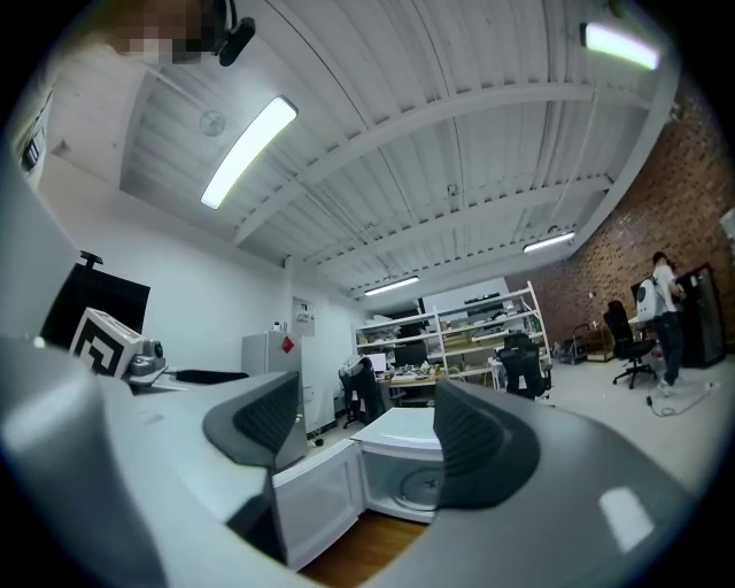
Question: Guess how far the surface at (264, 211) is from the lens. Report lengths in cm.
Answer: 208.6cm.

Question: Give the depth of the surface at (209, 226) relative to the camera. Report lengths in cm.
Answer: 208.4cm.

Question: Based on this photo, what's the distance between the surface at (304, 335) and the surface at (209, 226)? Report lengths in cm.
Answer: 243.5cm.

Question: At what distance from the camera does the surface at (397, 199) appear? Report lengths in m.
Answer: 2.473m.

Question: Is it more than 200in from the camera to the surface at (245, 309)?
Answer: No.

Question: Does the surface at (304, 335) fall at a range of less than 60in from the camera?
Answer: No.

